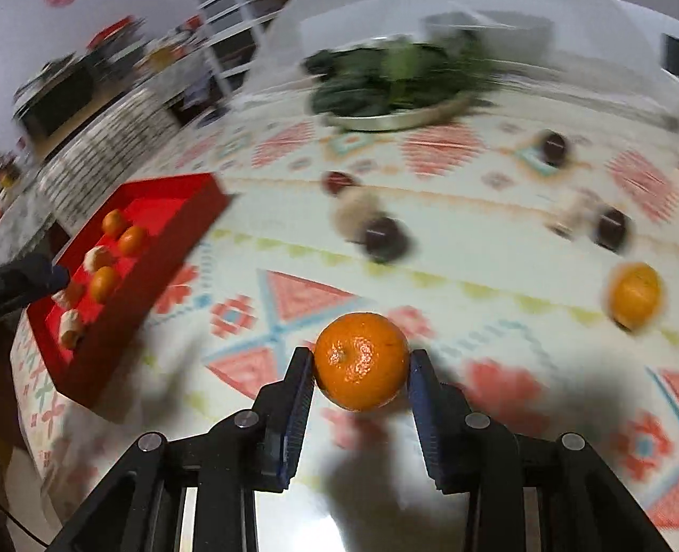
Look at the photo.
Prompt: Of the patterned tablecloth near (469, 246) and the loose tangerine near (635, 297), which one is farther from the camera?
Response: The patterned tablecloth.

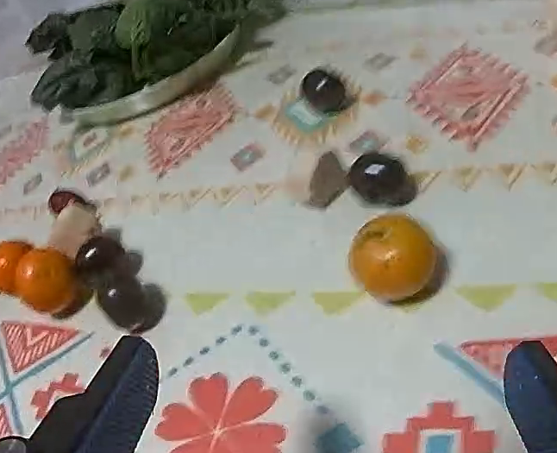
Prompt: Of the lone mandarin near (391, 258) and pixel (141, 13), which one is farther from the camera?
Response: Pixel (141, 13).

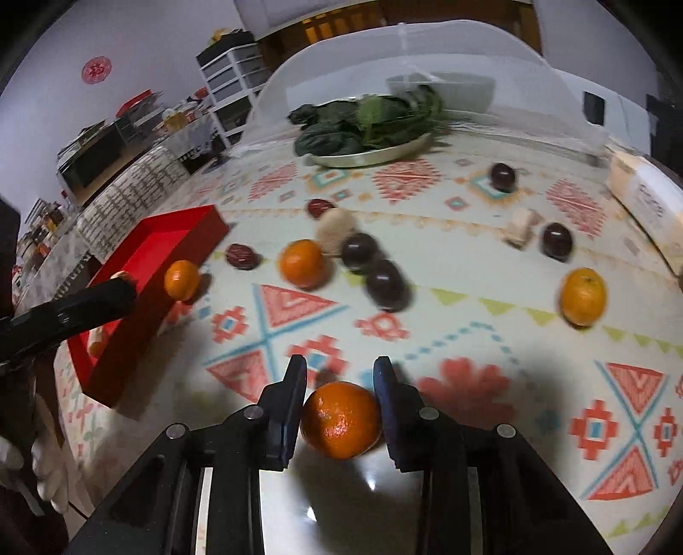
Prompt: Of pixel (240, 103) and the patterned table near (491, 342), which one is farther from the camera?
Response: Pixel (240, 103).

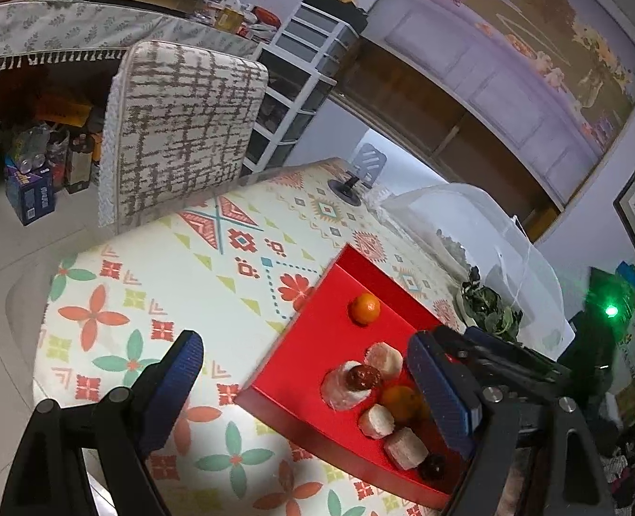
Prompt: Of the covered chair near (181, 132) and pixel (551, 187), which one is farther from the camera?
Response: Pixel (551, 187).

